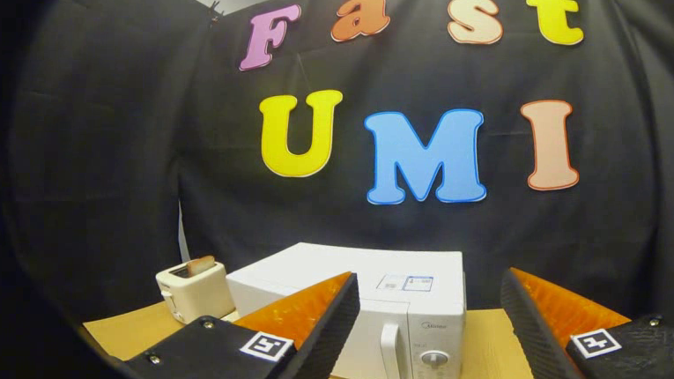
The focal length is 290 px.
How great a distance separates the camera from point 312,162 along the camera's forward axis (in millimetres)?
915

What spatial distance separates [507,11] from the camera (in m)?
0.614

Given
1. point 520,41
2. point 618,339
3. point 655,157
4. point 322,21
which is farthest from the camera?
point 322,21

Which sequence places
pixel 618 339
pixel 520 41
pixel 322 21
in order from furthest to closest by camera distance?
pixel 322 21 → pixel 520 41 → pixel 618 339

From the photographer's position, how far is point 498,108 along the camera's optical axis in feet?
2.171

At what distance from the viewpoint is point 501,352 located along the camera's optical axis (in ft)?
1.476

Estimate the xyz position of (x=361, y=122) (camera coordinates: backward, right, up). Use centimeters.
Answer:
(-84.2, 6.8, 22.9)

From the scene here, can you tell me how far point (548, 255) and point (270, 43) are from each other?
1276 mm

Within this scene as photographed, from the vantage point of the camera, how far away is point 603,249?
510mm

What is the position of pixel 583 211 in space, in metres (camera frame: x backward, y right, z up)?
(-0.552, 0.629, -0.088)

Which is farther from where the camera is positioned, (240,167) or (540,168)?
(240,167)

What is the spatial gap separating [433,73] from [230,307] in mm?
986

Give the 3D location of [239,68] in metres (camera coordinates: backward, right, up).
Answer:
(-1.051, -0.443, 0.533)

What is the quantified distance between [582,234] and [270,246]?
98.3 cm

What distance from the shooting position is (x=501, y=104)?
2.152 ft

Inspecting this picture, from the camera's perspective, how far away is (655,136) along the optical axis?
15.06 inches

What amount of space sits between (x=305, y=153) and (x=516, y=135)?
25.25 inches

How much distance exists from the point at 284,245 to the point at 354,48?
77.7 centimetres

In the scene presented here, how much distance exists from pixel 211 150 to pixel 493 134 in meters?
1.018

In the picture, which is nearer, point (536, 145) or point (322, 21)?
point (536, 145)

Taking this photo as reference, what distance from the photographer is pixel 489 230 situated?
687 millimetres

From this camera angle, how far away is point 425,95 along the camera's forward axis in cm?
75.7

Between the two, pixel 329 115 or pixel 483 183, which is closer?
pixel 483 183
